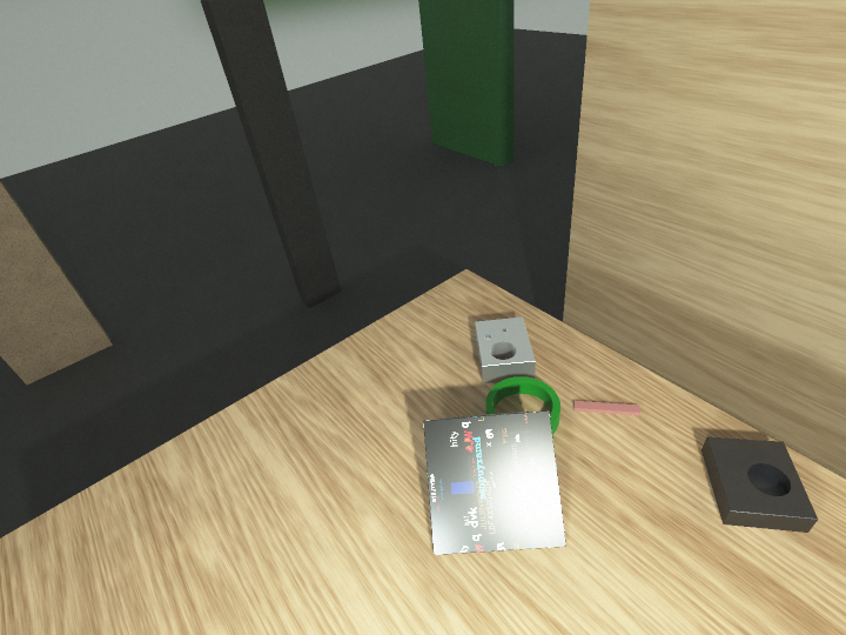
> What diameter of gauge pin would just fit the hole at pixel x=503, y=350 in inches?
1.4
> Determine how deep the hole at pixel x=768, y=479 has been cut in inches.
0.6
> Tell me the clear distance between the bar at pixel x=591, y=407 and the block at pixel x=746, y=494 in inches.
3.1
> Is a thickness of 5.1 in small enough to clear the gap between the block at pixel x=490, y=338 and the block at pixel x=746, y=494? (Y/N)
Y.
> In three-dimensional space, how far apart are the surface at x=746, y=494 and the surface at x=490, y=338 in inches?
14.1
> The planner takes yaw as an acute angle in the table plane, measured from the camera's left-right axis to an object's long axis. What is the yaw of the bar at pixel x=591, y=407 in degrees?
11
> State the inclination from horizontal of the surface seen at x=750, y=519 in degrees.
89
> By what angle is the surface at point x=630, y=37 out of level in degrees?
90
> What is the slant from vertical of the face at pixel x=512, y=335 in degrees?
89
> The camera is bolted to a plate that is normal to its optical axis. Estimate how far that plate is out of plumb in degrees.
39
